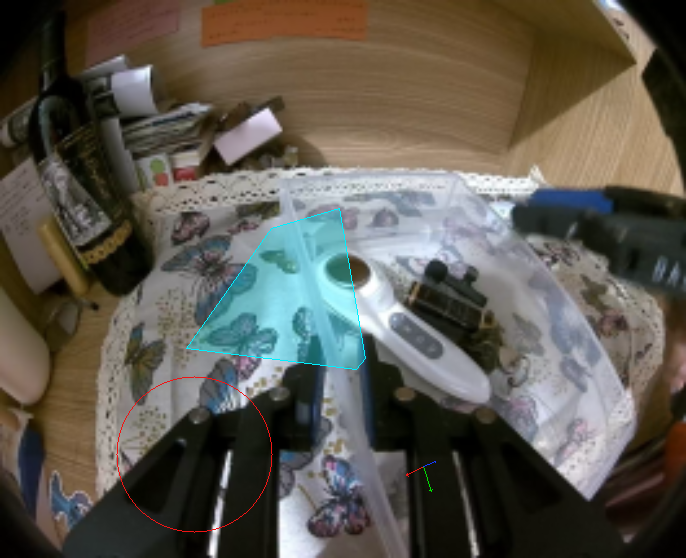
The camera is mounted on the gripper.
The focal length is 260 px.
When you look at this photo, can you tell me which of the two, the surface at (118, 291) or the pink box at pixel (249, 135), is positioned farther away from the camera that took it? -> the pink box at pixel (249, 135)
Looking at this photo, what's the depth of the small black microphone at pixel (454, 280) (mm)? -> approx. 206 millimetres
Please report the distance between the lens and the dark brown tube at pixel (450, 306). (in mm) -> approx. 189 millimetres
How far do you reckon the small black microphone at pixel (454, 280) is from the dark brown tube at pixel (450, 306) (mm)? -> approx. 28 millimetres
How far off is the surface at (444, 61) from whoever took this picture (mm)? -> approx. 267 millimetres
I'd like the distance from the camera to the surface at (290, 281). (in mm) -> approx. 211 millimetres
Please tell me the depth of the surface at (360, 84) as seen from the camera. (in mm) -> approx. 284 millimetres
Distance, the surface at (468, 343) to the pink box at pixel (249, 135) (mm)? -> approx. 282 millimetres
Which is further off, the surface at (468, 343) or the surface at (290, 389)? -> the surface at (468, 343)
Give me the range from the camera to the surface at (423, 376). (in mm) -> approx. 153 millimetres
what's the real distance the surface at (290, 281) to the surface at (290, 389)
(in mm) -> approx. 137 millimetres
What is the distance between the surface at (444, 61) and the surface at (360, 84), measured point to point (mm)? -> approx. 138 millimetres
